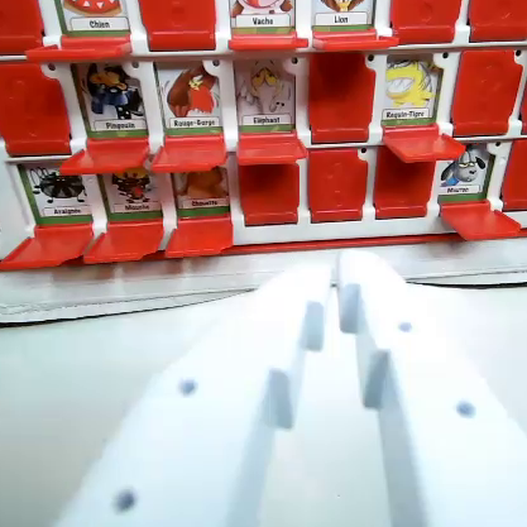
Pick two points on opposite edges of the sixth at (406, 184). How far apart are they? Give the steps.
Real size ≈ 2.8 cm
Endpoints: (375, 182), (431, 187)
Apparent size = √((431 − 375)² + (187 − 182)²) = 56 px
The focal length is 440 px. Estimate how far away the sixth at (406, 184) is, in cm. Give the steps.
Depth = focal length × real size / apparent size = 440 × 2.8 / 56 = 22.0 cm
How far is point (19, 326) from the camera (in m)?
0.224
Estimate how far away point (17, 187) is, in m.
0.196
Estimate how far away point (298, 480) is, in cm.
21.1
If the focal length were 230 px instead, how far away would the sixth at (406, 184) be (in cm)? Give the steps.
Depth = focal length × real size / apparent size = 230 × 2.8 / 56 = 11.5 cm
